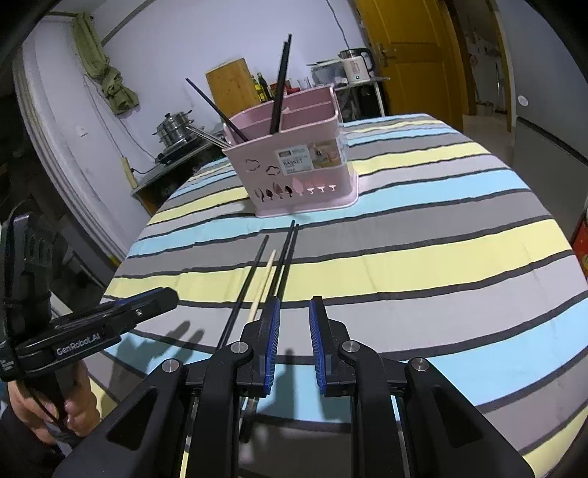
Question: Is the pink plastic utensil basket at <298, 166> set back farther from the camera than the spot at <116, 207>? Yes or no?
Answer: no

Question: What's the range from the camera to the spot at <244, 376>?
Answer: The depth is 66 mm.

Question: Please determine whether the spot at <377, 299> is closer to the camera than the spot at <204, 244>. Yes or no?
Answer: yes

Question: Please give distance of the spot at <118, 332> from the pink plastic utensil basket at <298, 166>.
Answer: 238 mm

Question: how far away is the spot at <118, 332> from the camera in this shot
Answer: Maybe 103 mm.

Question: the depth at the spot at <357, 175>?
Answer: 310 mm.

